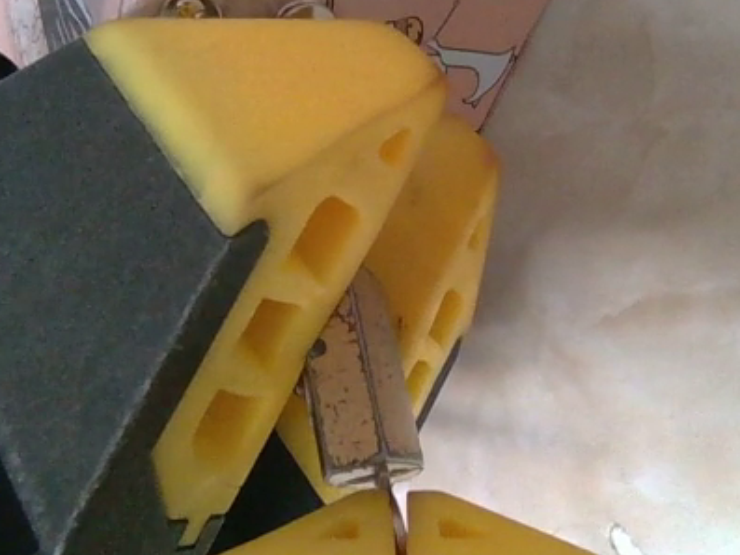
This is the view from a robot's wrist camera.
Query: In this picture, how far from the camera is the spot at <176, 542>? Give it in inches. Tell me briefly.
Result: 3.2 inches or so.
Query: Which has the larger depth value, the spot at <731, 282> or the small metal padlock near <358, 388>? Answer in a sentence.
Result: The farther one is the spot at <731, 282>.
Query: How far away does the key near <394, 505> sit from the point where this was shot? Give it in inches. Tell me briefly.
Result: Close to 3.4 inches.
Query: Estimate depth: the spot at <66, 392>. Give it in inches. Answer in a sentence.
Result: The camera is 2.8 inches from the spot at <66, 392>.
